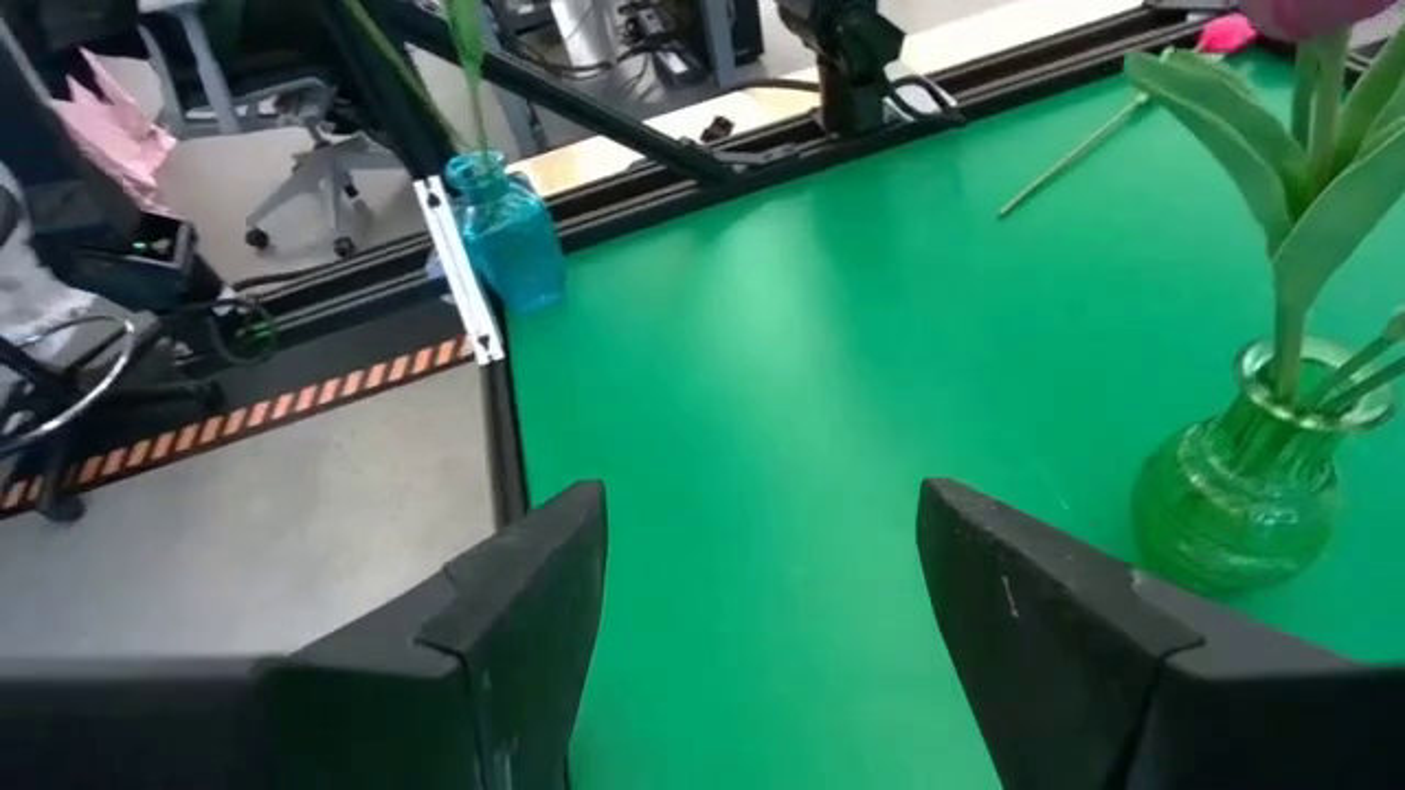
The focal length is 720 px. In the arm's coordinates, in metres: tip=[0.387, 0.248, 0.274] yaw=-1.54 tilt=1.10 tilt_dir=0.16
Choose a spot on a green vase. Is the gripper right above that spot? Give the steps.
Green vase: at (1237, 494)
Where the gripper would land: below the picture
Error right in the picture ≈ 0.169 m
Error up in the picture ≈ 0.105 m
Picture right, in the arm's axes = (cos(yaw), sin(yaw)) = (cos(-1.54), sin(-1.54)) = (0.031, -1.000)
Picture up, in the arm's axes = (-sin(yaw), cos(yaw)) = (1.000, 0.031)
Move = error right × picture right + error up × picture up = 0.169 × (0.031, -1.000) + 0.105 × (1.000, 0.031) = (0.110, -0.166) m
Target = tip + move = (0.387, 0.248) + (0.110, -0.166) = (0.497, 0.082) m
Length of the move = √(0.110² + (-0.166)²) = 0.199 m
Lined up (within 0.02 m)? 0.199 ≥ 0.02, so no
